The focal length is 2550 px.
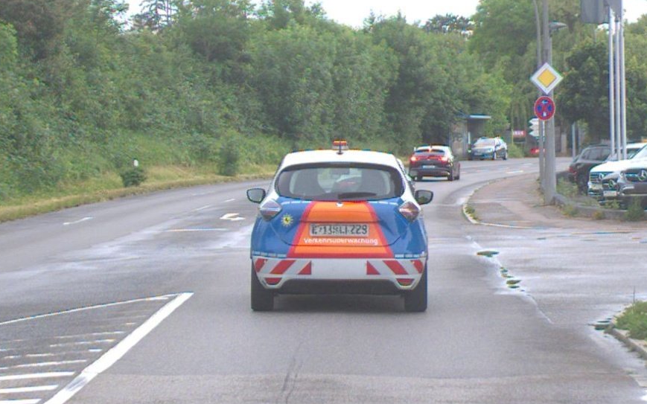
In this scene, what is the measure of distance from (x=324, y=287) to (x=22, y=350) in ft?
16.5

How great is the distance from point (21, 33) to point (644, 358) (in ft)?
197

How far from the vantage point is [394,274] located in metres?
23.3

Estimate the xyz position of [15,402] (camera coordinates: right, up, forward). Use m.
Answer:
(-1.86, -1.20, 15.40)

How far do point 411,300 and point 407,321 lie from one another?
8.75ft

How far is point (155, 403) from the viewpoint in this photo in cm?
1534

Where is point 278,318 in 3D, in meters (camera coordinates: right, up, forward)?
(-0.41, -1.03, 22.85)

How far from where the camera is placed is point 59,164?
74.3 m

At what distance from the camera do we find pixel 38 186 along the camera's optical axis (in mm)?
69743

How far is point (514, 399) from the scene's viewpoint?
15681 millimetres

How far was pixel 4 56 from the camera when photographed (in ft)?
247

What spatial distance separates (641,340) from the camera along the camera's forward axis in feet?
65.5

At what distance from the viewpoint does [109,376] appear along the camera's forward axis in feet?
56.0

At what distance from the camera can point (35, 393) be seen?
15.9 m

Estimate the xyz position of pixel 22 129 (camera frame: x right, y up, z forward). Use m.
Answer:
(-8.49, 2.02, 72.20)
